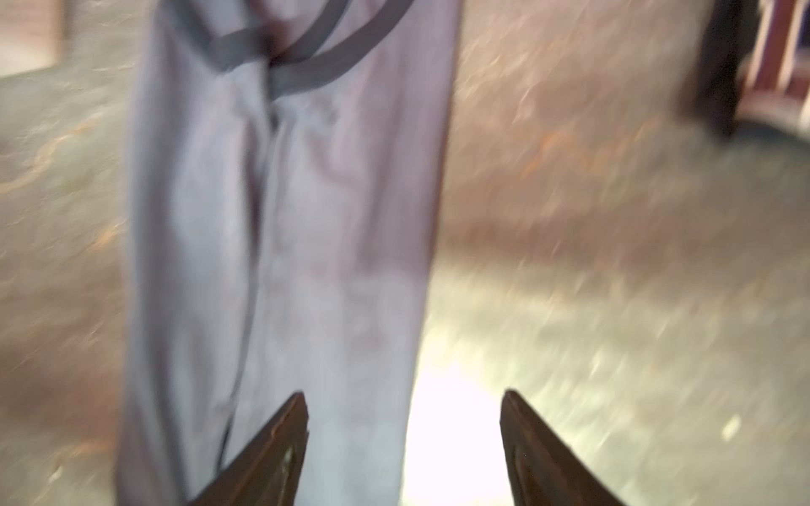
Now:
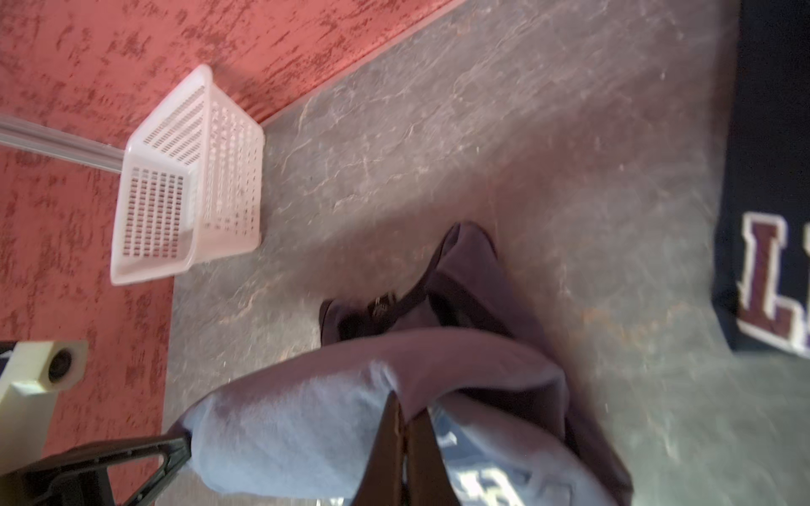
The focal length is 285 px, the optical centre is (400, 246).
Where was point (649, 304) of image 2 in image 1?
[619, 123]
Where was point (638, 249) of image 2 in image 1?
[617, 55]
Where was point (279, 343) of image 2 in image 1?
[99, 215]
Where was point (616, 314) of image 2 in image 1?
[581, 138]
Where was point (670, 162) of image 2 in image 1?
out of view
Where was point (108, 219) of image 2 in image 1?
out of view
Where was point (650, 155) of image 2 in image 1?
out of view
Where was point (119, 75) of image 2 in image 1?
out of view
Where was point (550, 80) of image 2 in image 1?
out of view
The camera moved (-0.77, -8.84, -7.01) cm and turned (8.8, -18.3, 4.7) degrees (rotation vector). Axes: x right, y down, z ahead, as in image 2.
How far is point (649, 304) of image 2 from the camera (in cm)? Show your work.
Match in image 1: (619, 123)
Lens distortion: small
Without the rotation = (619, 123) rotated by (-8.8, 18.3, -4.7) degrees = (777, 110)
Parallax in y = 110 - 304 = -194 px
Pixels from centre = 110 - 246 = -136 px
Depth = (focal length * move down - pixels from centre * move ahead) / parallax = (285 * (-8.84) - (-136) * (-7.01)) / (-194) = (-2519.4 - 953.36) / (-194) = -3472.76 / (-194) = 17.9 cm
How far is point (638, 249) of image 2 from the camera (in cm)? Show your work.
Match in image 1: (617, 55)
Lens distortion: small, but non-square pixels can throw off triangulation
Depth: about 19.4 cm
